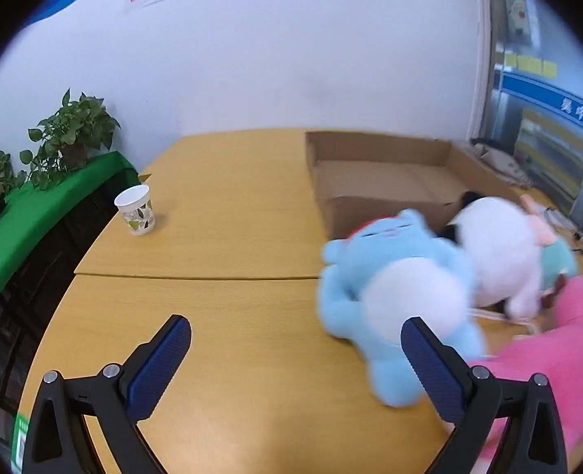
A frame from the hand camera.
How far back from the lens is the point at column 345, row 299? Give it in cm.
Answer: 24.5
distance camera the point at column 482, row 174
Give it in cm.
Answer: 50.1
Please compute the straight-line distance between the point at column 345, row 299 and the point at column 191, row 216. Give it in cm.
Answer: 32.9
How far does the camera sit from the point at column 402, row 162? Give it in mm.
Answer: 617
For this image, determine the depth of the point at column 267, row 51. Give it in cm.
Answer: 73.9
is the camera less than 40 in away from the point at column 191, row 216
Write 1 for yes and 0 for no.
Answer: 1
